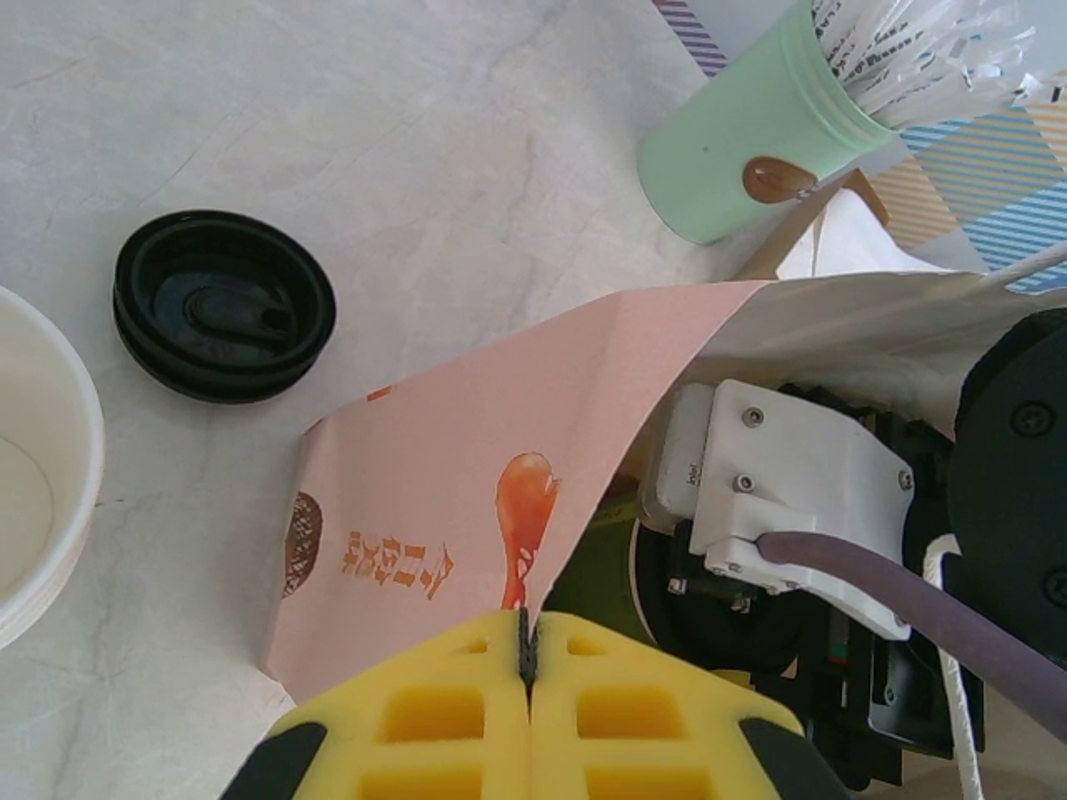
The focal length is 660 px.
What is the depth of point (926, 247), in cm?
66.1
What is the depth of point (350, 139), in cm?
37.9
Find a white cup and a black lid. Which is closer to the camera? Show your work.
White cup: pixel (50, 404), depth ≈ 15.9 cm
Black lid: pixel (224, 304), depth ≈ 29.8 cm
Depths: 15.9 < 29.8
Closer: white cup
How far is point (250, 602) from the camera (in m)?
0.29
